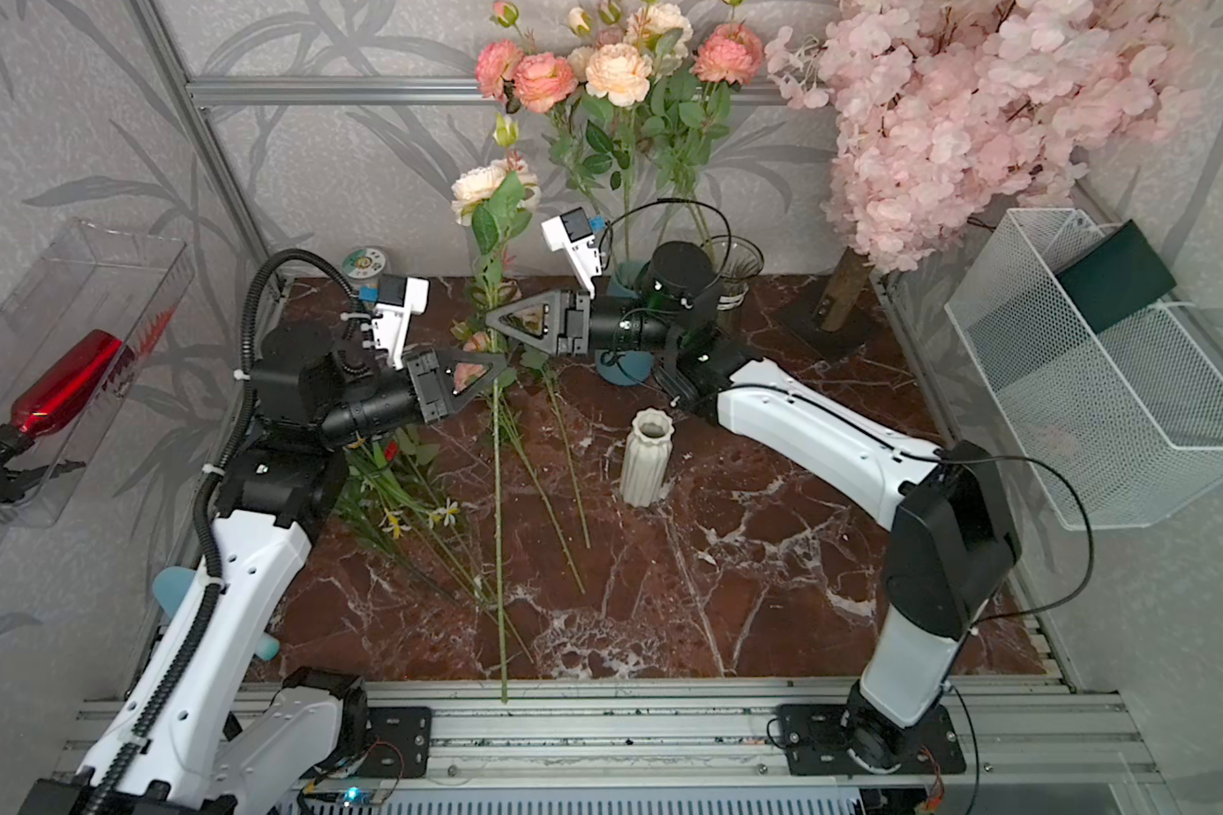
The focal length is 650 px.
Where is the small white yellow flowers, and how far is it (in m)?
(389, 525), 0.854 m
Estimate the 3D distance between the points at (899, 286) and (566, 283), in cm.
64.0
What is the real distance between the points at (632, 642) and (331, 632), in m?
0.386
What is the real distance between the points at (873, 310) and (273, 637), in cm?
109.3
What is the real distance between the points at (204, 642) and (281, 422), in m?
0.167
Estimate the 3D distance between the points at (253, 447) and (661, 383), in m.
0.370
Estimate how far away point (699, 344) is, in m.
0.648
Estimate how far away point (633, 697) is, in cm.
79.9
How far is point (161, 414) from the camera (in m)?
0.934
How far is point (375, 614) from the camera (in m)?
0.846
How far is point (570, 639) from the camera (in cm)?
82.8
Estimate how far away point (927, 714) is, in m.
0.644
